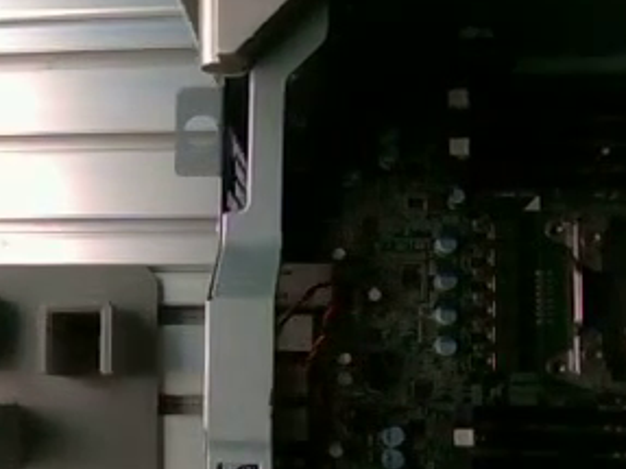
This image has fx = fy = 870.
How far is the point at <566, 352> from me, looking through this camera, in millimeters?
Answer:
~346 mm.
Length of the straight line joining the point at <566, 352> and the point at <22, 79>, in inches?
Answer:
~10.4 in.
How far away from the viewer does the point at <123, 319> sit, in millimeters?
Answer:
~365 mm.
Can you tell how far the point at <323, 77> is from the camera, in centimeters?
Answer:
~31.8 cm.
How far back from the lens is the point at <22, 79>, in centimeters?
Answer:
~39.4 cm.
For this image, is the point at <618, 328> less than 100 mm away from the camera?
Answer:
No.
